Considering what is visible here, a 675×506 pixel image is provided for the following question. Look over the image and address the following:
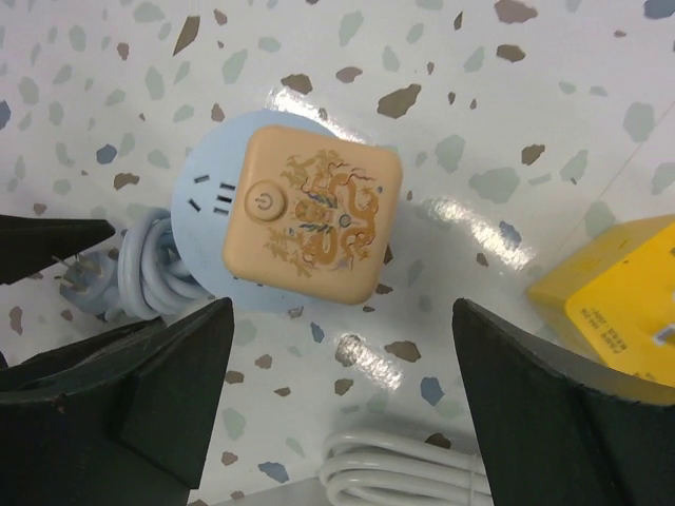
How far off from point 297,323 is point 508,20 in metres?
0.20

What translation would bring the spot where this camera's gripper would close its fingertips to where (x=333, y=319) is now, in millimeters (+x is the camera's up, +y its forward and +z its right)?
(-16, 85, -5)

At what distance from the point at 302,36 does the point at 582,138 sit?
0.16m

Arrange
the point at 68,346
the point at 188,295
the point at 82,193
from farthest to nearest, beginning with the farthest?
the point at 82,193, the point at 188,295, the point at 68,346

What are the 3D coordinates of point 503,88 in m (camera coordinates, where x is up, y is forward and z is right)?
(0.087, 0.210, 0.080)

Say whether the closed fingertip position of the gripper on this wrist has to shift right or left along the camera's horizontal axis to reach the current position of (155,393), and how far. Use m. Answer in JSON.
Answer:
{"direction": "left", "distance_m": 0.040}

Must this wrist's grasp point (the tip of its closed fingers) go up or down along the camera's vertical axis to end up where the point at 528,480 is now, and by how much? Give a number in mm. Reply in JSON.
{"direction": "down", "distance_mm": 29}

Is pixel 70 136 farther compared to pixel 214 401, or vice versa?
pixel 70 136

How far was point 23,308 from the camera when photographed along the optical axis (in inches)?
11.18

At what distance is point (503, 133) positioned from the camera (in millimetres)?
211

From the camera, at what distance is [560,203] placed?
20.6cm

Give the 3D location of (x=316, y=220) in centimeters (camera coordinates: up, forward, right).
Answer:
(1.3, 14.0, -1.0)

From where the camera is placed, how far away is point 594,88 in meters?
0.20

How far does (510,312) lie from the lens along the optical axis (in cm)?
21.4

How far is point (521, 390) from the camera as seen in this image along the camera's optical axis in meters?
0.09

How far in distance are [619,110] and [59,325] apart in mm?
356

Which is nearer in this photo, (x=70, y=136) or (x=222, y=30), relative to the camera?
(x=222, y=30)

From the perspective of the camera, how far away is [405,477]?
195mm

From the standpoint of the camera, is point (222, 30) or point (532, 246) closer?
point (532, 246)

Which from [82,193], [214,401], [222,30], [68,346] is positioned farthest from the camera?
[82,193]

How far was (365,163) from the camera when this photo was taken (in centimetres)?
14.0

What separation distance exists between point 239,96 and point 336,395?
18.3 centimetres

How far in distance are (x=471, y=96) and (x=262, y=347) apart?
181 millimetres

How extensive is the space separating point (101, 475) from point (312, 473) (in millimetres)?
193

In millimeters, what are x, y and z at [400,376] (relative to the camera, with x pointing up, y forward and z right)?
(-65, 228, 30)

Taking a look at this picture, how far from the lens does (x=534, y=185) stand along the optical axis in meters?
0.21

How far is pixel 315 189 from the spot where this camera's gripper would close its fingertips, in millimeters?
43
